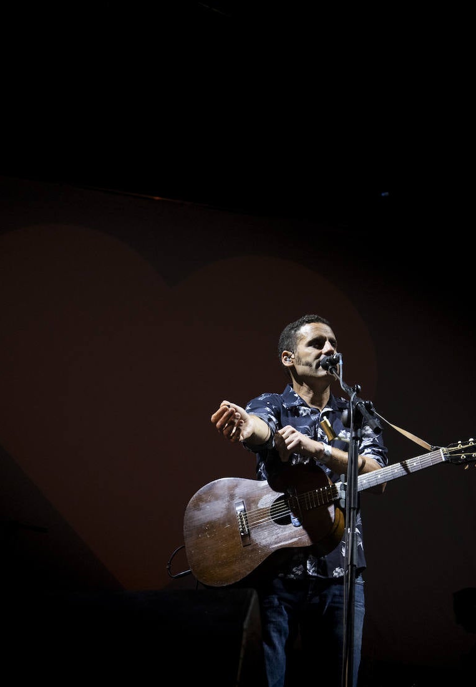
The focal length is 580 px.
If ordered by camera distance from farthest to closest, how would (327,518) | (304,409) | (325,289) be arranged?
(325,289), (304,409), (327,518)

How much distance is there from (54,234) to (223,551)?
8.81 ft

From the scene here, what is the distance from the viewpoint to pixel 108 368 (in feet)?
13.1

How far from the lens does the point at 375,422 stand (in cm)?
217

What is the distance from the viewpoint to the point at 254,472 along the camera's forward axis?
390cm

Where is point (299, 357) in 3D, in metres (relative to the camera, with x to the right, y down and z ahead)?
(0.32, 0.08, 3.09)

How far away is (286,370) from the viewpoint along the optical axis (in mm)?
3246

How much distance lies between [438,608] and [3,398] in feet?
10.5

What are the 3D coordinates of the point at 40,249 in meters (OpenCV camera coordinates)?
(-1.42, -0.68, 4.16)

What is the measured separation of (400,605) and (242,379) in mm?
1828

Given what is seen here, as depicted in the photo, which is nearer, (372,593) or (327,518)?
(327,518)

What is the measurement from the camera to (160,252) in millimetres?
4349

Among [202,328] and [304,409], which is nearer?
[304,409]

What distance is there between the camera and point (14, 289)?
4.03m

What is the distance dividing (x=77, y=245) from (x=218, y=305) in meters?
1.12

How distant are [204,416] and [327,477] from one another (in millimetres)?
1582

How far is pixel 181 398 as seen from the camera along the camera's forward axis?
4033 millimetres

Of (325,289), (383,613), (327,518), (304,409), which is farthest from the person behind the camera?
(325,289)

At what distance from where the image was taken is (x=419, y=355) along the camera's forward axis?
440 cm

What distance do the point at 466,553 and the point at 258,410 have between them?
2166 millimetres

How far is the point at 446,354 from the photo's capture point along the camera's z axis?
443 cm

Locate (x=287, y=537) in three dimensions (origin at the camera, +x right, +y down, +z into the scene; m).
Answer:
(0.22, 0.83, 2.47)

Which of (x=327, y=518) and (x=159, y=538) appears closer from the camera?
(x=327, y=518)
